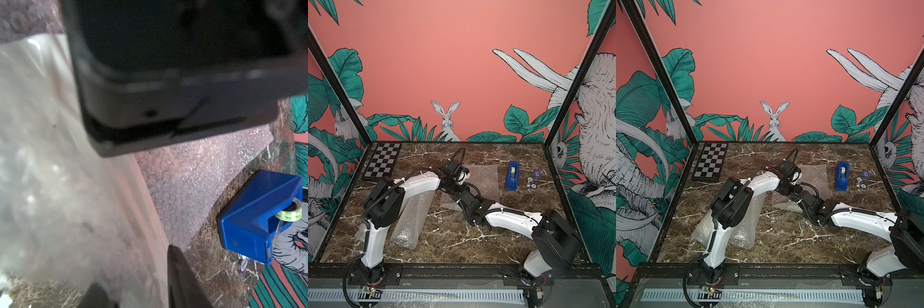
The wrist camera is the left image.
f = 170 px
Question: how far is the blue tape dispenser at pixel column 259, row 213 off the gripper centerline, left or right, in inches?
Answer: About 6.5 in to the right.

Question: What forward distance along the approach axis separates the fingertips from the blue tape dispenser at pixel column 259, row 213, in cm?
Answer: Approximately 12.6 cm.

